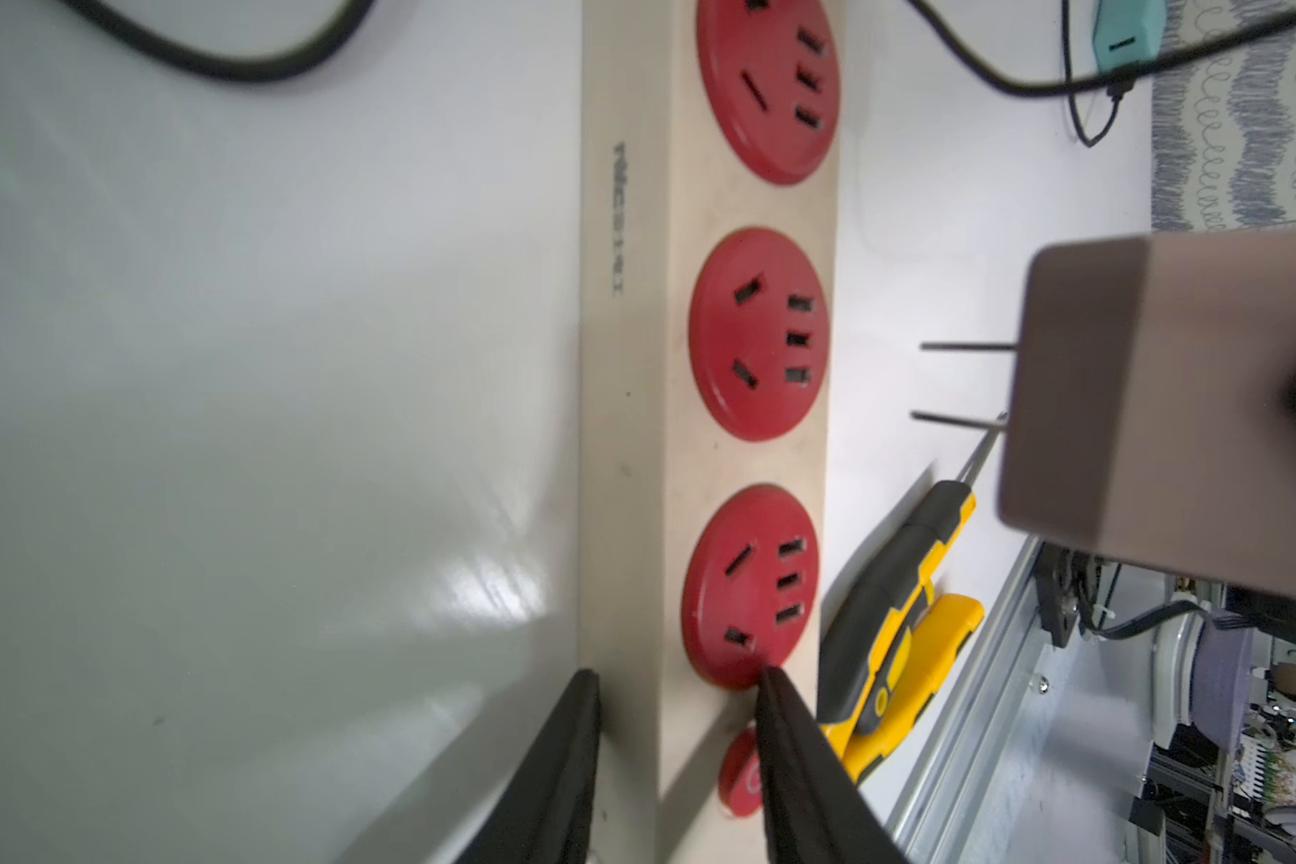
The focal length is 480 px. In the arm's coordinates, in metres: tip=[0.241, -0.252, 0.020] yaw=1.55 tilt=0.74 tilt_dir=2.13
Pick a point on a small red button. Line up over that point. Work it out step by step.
Small red button: pixel (738, 777)
Where the gripper would land: (680, 695)
Error right in the picture ≈ 0.004 m
Error up in the picture ≈ -0.011 m
Picture right, in the arm's axes = (cos(yaw), sin(yaw)) = (cos(1.55), sin(1.55)) = (0.021, 1.000)
Picture up, in the arm's axes = (-sin(yaw), cos(yaw)) = (-1.000, 0.021)
Move = error right × picture right + error up × picture up = 0.004 × (0.021, 1.000) + (-0.011) × (-1.000, 0.021) = (0.011, 0.004) m
Goal = tip + move = (0.241, -0.252) + (0.011, 0.004) = (0.252, -0.248) m
Distance to move = √(0.011² + 0.004²) = 0.012 m
Lined up already (within 0.02 m)? 0.012 < 0.02, so yes
